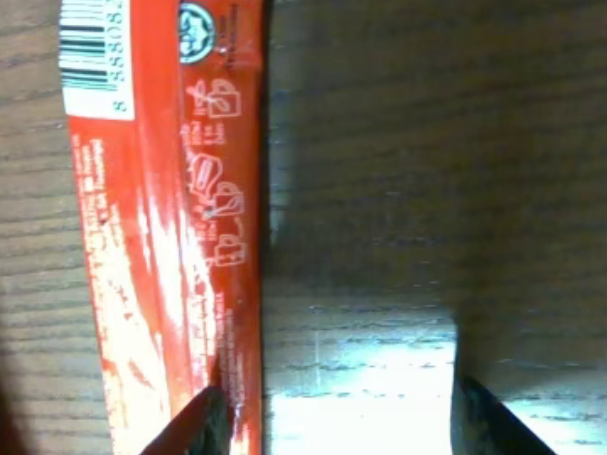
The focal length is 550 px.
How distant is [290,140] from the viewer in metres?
0.087

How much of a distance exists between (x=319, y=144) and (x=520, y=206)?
0.032 m

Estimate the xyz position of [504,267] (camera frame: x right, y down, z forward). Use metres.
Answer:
(0.032, 0.006, 0.085)

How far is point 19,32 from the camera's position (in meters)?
0.092

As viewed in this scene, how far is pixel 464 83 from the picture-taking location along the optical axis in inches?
3.05

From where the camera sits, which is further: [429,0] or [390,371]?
[390,371]

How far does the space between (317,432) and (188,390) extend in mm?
26

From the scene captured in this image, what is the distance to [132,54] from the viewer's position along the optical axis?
0.273ft

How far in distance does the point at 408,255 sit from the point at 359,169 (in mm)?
16

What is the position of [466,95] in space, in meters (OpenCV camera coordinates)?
(0.024, -0.019, 0.078)

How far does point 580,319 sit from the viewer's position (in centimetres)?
8.5

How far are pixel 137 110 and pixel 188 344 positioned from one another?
0.041m

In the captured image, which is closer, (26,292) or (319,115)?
(319,115)

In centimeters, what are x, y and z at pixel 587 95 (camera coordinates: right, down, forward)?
(3.9, -1.8, 7.4)

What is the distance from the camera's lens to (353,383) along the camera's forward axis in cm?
9.9

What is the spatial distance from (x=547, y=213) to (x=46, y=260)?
3.55 inches

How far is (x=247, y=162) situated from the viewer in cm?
8.7

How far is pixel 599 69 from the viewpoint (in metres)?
0.073

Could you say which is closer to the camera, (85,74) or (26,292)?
(85,74)

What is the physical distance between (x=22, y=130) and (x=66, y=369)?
0.050 metres

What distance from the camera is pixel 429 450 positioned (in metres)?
0.100
